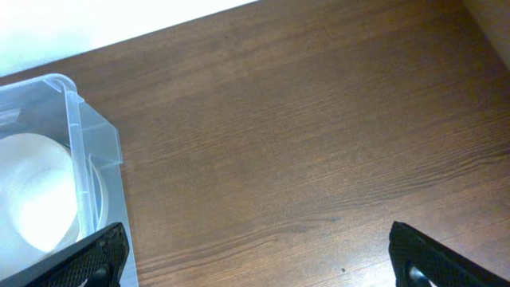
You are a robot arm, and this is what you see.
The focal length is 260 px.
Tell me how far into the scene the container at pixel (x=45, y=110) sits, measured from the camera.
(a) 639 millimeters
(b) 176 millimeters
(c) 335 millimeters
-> c
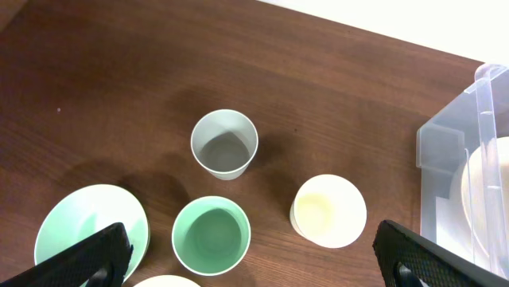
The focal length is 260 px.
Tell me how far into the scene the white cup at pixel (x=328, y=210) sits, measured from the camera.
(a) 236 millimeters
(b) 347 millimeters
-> b
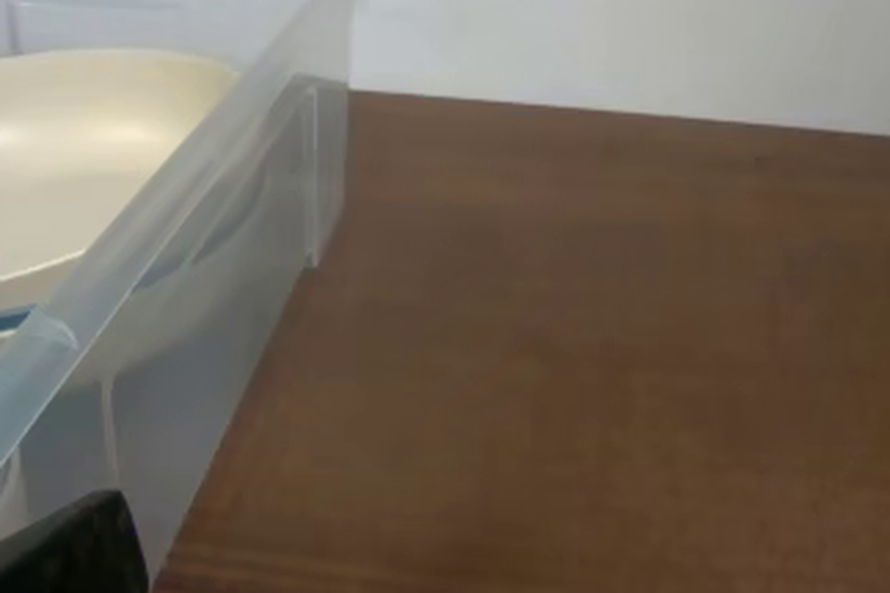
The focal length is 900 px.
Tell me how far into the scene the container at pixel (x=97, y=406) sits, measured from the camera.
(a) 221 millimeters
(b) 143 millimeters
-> a
